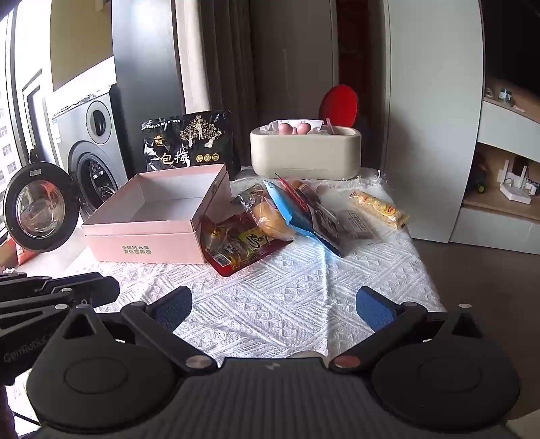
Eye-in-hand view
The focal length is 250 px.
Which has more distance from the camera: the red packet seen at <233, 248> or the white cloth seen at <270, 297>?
red packet
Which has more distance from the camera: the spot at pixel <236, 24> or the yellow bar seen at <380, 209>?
spot at pixel <236, 24>
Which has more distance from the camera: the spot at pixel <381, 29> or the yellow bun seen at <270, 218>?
spot at pixel <381, 29>
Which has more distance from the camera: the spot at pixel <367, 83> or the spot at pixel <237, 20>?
spot at pixel <367, 83>
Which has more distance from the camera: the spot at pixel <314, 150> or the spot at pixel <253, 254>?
spot at pixel <314, 150>
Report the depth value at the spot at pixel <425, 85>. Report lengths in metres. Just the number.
0.757
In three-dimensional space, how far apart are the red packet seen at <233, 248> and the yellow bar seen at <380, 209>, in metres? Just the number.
0.238
